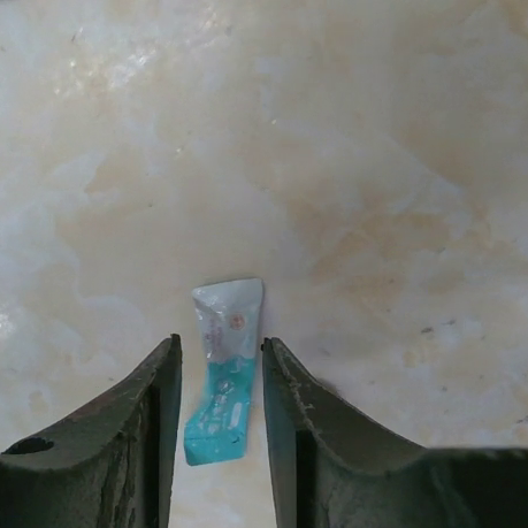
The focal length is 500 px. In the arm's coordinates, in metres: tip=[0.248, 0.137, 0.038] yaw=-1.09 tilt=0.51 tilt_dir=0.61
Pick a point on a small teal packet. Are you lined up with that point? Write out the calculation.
Small teal packet: pixel (229, 299)
Where the gripper would land: (227, 317)
Error right in the picture ≈ 0.000 m
Error up in the picture ≈ 0.007 m
Picture right, in the arm's axes = (cos(yaw), sin(yaw)) = (cos(-1.09), sin(-1.09)) = (0.462, -0.887)
Picture up, in the arm's axes = (-sin(yaw), cos(yaw)) = (0.887, 0.462)
Move = error right × picture right + error up × picture up = 0.000 × (0.462, -0.887) + 0.007 × (0.887, 0.462) = (0.006, 0.003) m
Target = tip + move = (0.248, 0.137) + (0.006, 0.003) = (0.254, 0.140) m
Length of the move = √(0.006² + 0.003²) = 0.007 m
Lined up (within 0.02 m)? 0.007 < 0.02, so yes
